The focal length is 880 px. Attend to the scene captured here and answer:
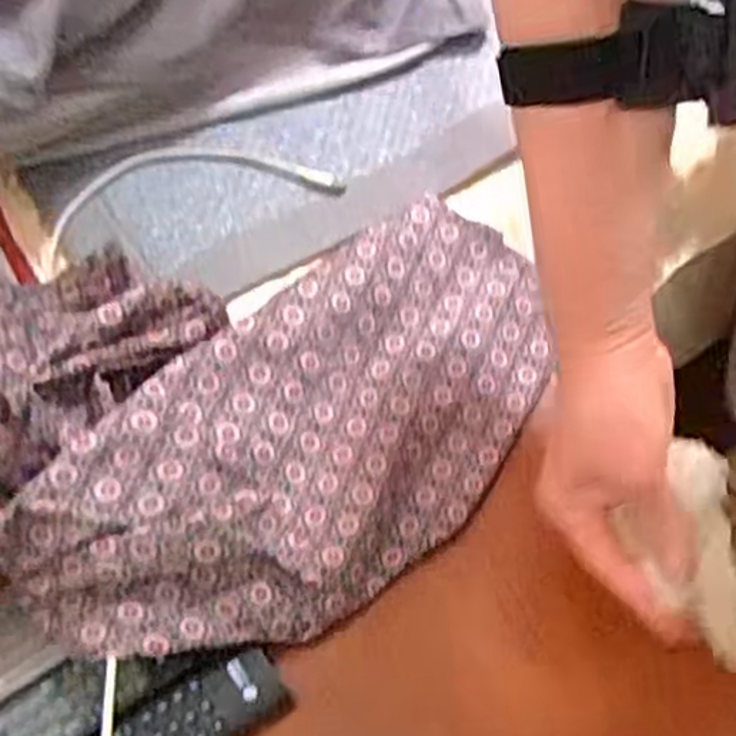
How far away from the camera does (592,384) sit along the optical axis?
39.5 cm

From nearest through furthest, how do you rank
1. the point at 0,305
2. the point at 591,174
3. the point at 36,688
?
1. the point at 591,174
2. the point at 36,688
3. the point at 0,305

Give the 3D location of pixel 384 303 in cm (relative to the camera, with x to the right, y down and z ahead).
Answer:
(1.2, -3.3, 52.5)

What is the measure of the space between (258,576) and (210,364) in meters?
0.113

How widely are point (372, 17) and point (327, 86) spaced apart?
0.054m

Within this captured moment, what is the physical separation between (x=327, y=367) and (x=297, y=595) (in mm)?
128

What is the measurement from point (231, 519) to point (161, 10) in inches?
11.77

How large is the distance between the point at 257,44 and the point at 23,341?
9.51 inches

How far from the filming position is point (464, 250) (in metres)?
0.546

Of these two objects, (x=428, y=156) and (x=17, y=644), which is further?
(x=428, y=156)

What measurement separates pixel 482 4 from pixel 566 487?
0.365 m

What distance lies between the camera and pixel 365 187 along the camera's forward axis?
582mm

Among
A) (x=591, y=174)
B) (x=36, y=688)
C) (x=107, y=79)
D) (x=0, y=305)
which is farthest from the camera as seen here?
(x=107, y=79)

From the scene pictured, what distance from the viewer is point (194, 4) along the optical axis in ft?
1.902

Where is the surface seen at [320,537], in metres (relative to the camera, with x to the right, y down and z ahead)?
(-0.024, 0.090, 0.462)

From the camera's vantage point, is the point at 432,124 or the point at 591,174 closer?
the point at 591,174

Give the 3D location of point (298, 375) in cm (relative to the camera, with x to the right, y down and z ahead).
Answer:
(-3.5, 0.8, 49.8)

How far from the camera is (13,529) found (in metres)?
0.425

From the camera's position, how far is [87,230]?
0.582 meters

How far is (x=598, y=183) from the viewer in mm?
374

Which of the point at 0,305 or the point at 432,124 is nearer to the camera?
the point at 0,305

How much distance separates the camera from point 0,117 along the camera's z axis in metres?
0.548

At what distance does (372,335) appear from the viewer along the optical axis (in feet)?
1.715
